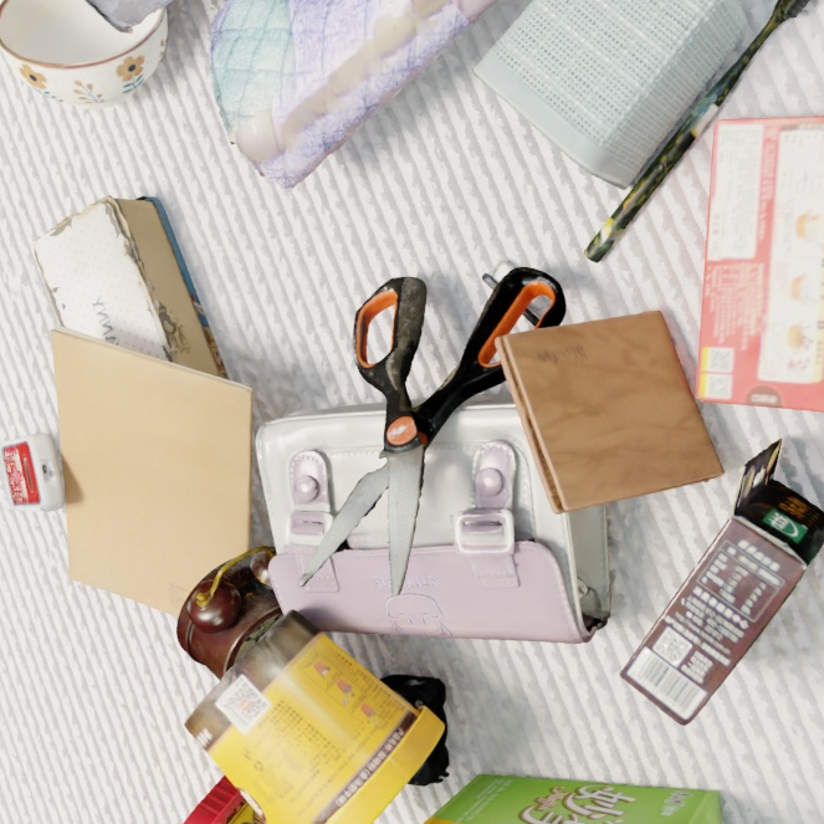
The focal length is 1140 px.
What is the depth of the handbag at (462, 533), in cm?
68.4
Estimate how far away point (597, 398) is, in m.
0.601
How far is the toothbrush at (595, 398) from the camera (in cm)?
66.5
